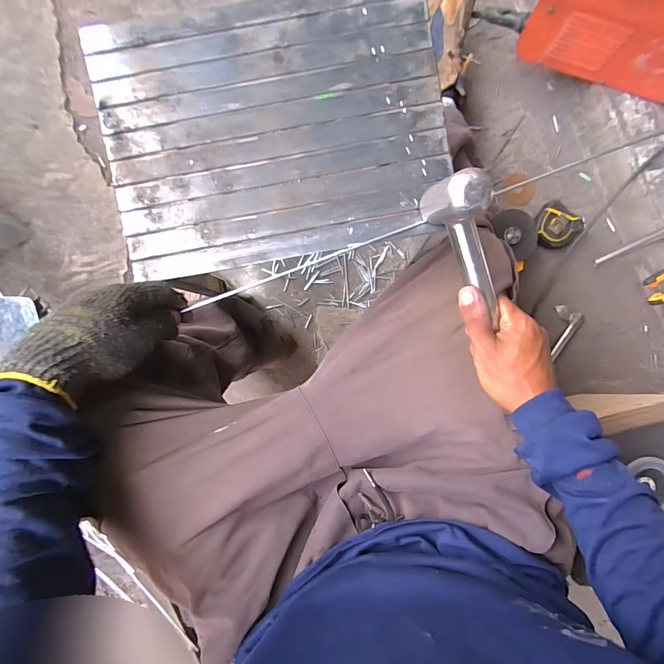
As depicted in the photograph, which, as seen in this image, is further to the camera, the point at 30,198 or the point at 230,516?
the point at 30,198

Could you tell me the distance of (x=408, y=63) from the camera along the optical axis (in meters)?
0.414

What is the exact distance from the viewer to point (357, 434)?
0.386m

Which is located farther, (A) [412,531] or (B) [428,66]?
(B) [428,66]

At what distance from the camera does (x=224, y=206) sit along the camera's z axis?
0.426 m

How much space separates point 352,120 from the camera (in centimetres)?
41.6

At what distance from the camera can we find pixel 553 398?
0.327 meters

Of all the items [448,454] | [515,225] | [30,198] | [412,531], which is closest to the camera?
[412,531]

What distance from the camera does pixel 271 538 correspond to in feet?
1.195

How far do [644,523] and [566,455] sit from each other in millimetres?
68

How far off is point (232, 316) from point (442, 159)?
39.4cm

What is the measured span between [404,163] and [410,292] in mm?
140

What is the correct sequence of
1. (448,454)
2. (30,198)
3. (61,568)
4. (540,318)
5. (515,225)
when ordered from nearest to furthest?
(61,568)
(448,454)
(515,225)
(540,318)
(30,198)

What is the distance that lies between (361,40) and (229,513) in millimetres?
482

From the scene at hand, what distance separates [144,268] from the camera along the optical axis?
0.425 meters

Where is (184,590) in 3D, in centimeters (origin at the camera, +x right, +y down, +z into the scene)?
(-13.8, 24.5, 34.7)

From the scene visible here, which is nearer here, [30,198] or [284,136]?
[284,136]

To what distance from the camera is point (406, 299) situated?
1.535 feet

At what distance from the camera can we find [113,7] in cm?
84.4

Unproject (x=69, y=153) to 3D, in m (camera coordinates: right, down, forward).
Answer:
(-0.526, -0.352, 0.849)

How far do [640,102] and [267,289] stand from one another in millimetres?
740

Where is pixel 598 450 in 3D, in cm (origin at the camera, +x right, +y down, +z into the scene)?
(21.8, 9.8, 29.4)

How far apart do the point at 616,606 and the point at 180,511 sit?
369mm
